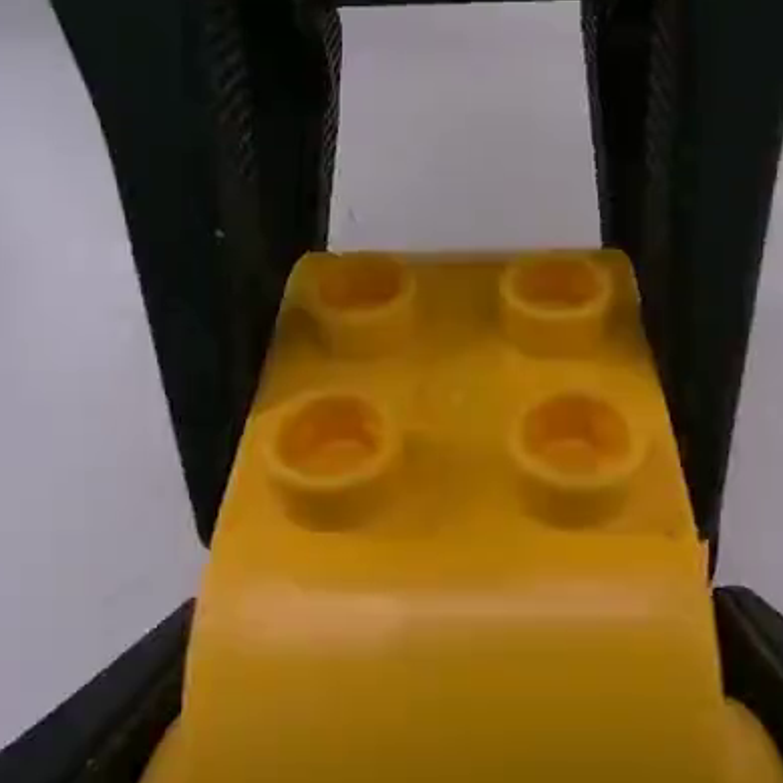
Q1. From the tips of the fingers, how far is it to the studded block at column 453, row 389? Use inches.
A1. 1.7 inches

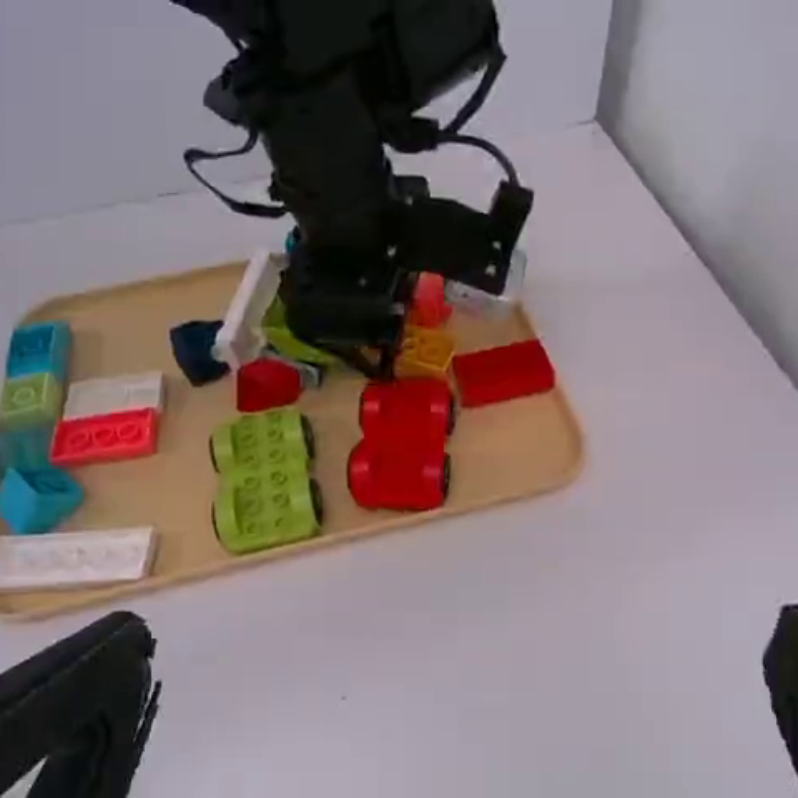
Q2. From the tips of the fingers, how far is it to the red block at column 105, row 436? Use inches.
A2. 16.3 inches

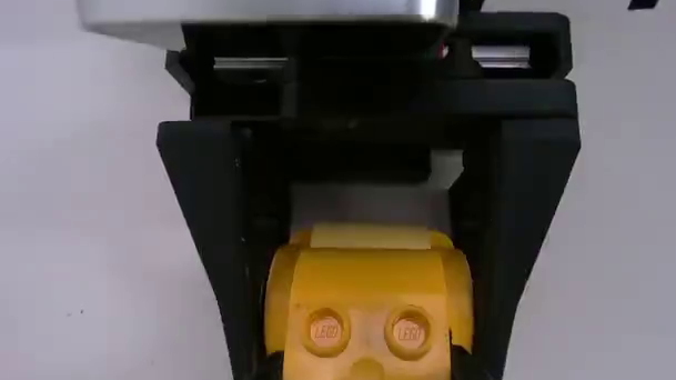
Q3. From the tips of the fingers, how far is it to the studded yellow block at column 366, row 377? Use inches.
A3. 0.6 inches

